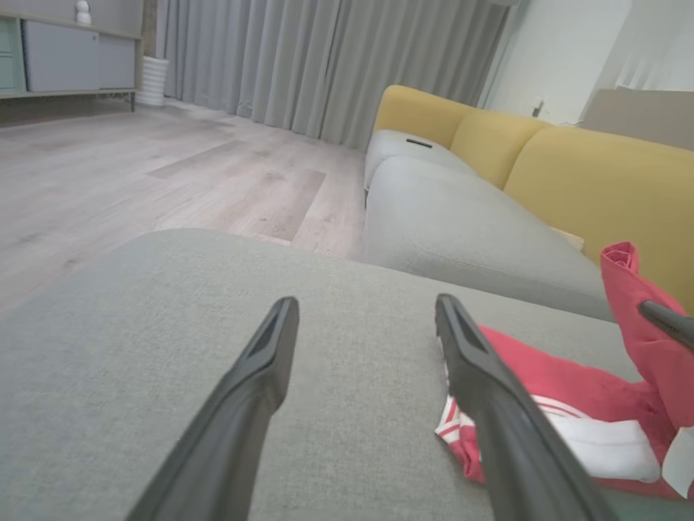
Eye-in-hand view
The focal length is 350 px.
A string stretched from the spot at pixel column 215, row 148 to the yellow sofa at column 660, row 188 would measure 224.4 centimetres.
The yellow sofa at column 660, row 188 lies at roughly 80.4 centimetres from the camera.
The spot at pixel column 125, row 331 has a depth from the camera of 27.7 centimetres.
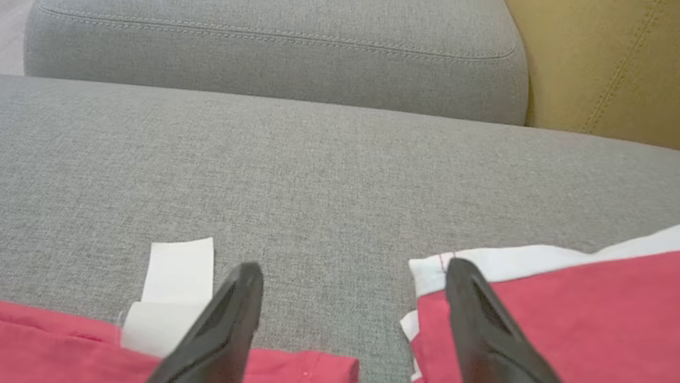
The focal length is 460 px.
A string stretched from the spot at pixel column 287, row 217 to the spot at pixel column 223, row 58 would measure 31.1 centimetres.
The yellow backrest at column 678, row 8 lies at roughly 37.7 centimetres from the camera.
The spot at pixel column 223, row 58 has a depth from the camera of 47.1 centimetres.
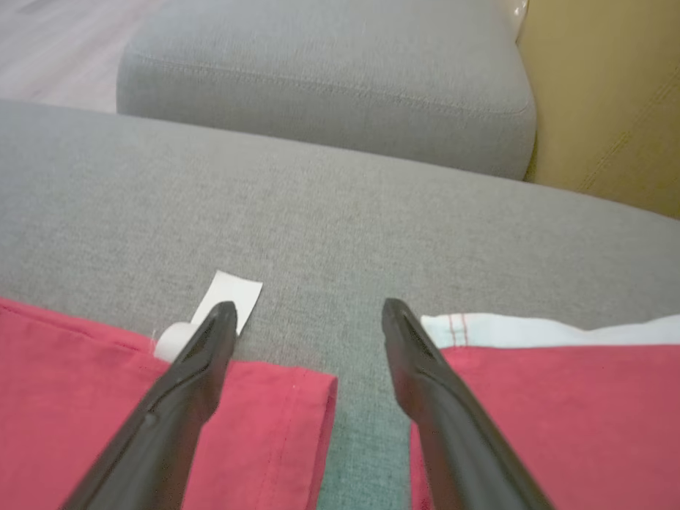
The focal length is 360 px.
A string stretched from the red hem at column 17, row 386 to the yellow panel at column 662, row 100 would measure 52.4 centimetres.
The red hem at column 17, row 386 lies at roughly 12.9 centimetres from the camera.
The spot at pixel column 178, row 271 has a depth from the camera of 18.0 centimetres.
